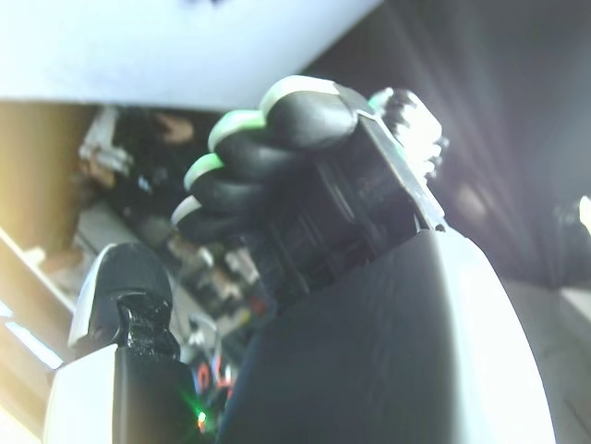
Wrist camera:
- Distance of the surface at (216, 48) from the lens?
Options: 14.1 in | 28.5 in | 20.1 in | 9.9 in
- 14.1 in
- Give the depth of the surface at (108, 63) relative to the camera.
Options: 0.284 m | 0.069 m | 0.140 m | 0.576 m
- 0.284 m
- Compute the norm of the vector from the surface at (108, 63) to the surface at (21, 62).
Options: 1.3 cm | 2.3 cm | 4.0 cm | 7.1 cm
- 7.1 cm
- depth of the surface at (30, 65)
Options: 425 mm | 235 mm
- 235 mm
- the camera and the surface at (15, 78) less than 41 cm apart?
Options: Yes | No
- Yes
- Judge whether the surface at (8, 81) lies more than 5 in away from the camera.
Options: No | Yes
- Yes
